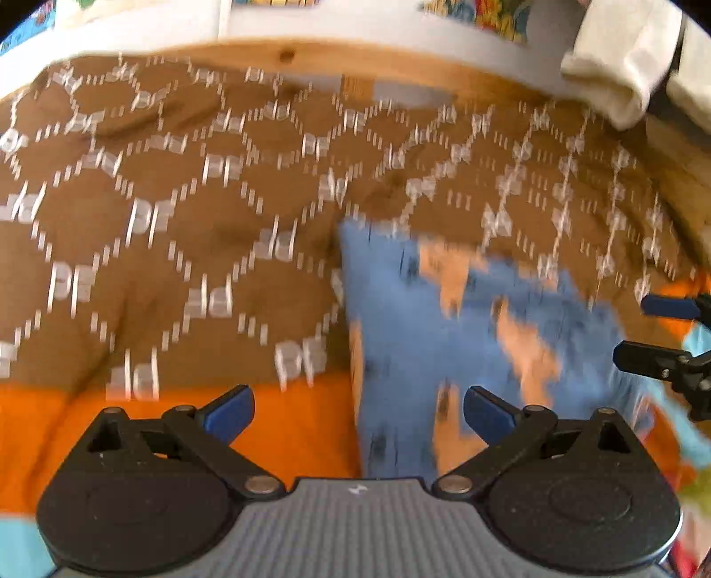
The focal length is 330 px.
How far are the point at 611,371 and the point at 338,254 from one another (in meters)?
0.22

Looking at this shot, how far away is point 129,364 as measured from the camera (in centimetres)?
15.1

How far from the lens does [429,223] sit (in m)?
0.27

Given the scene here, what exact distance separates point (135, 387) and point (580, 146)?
1.876ft

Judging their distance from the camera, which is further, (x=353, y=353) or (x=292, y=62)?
(x=292, y=62)

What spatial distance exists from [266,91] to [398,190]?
19.9 centimetres

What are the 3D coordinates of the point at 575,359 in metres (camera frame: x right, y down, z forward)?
(0.150, 0.035, 0.192)

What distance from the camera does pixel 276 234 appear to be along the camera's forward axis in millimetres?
239

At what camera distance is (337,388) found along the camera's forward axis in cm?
19.2

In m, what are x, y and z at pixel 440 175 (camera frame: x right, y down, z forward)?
(0.085, -0.139, 0.320)

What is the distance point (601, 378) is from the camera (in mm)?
177

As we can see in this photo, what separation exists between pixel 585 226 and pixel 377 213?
0.25 m

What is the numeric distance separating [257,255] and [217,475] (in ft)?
0.63

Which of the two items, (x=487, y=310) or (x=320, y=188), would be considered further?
(x=320, y=188)

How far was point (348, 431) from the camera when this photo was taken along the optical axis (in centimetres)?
17.3

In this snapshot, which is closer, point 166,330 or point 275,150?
point 166,330

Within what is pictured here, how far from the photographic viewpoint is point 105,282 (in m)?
0.16

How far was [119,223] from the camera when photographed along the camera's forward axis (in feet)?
0.56

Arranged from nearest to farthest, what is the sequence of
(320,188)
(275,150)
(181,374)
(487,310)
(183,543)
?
(183,543) → (181,374) → (487,310) → (320,188) → (275,150)

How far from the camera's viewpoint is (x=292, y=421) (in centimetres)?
17.1

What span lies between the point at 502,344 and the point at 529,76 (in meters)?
0.62

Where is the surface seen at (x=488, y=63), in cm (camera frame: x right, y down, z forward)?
(23.8, -45.2, 45.0)

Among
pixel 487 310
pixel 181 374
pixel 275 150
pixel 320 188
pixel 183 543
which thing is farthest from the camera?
pixel 275 150
